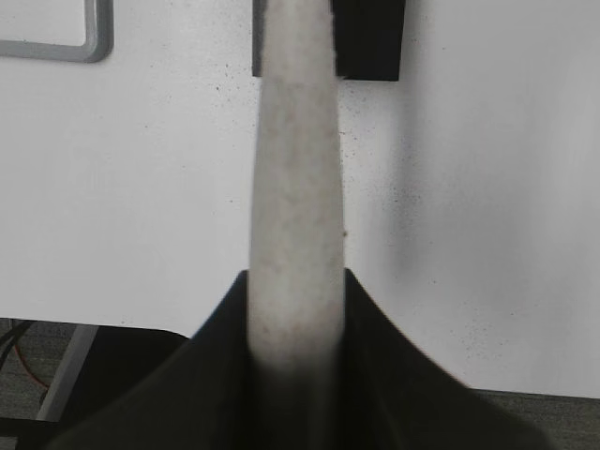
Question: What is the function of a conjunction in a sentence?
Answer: A conjunction joins words, phrases or clauses together.

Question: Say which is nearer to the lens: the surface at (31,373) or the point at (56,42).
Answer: The point at (56,42).

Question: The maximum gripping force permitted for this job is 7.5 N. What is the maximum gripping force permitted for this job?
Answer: 7.5 N

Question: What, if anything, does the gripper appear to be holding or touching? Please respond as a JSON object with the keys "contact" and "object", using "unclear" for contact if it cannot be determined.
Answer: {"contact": "unclear", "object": "long pale grey speckled object, out of focus"}

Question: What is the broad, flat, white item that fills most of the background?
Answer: A tabletop or work surface

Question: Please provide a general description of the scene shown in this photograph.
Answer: The photograph looks down on a white work surface marked with small dark specks. A long, pale, blurred object runs down the middle of the view, with dark shapes at the bottom edge. A black rectangular item and part of a grey rounded frame are visible along the top.

